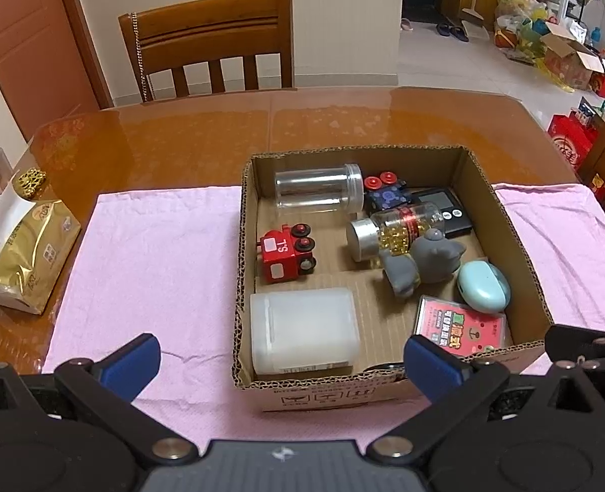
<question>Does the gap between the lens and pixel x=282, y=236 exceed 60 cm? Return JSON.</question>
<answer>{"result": false}</answer>
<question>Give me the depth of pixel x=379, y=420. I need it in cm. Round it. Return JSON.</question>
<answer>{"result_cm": 29}</answer>
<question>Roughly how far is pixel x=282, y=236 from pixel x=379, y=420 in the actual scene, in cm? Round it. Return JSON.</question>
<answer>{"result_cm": 19}</answer>
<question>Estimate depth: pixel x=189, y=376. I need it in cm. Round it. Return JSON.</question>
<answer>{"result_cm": 31}</answer>
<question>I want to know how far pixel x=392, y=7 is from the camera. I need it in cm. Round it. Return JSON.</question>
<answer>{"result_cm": 173}</answer>
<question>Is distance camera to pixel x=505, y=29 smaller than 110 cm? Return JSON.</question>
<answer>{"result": false}</answer>
